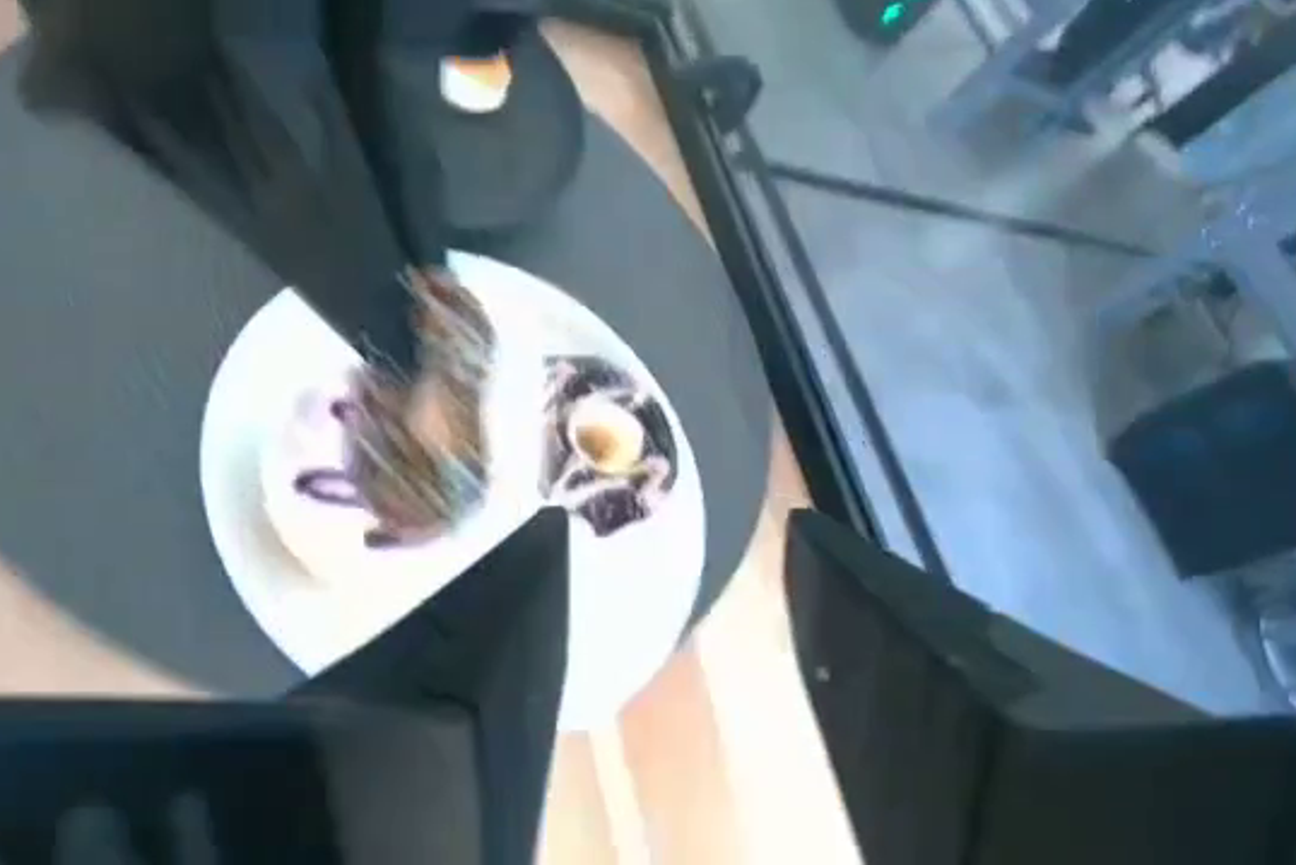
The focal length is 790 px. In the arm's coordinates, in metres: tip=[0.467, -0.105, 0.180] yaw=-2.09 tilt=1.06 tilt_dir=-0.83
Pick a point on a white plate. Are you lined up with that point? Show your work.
White plate: pixel (634, 567)
Going straight down, the gripper lands at: (353, 796)
Gap right in the picture ~ 0.095 m
Gap up in the picture ~ 0.094 m
Picture right, in the arm's axes = (cos(yaw), sin(yaw)) = (cos(-2.09), sin(-2.09)) = (-0.496, -0.868)
Picture up, in the arm's axes = (-sin(yaw), cos(yaw)) = (0.868, -0.496)
Move = gap right * picture right + gap up * picture up = 0.095 * (-0.496, -0.868) + 0.094 * (0.868, -0.496) = (0.034, -0.129) m
Target = tip + move = (0.467, -0.105) + (0.034, -0.129) = (0.501, -0.234) m
Distance to move = sqrt(0.034**2 + (-0.129)**2) = 0.133 m
Lined up (within 0.02 m)? 0.133 >= 0.02, so no
